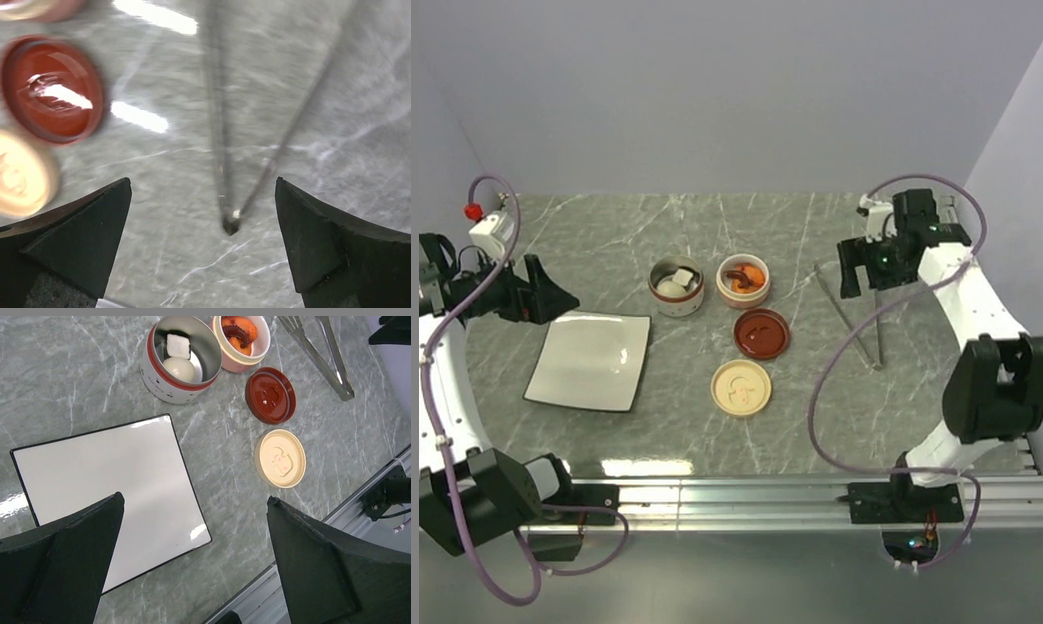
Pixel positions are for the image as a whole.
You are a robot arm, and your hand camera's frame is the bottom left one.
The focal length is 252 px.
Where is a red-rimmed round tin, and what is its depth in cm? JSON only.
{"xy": [151, 373], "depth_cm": 36.5}
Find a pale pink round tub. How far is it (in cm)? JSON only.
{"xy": [231, 363], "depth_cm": 45.1}
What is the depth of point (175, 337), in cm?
39.8
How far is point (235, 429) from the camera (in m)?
0.474
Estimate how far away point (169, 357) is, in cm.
39.3
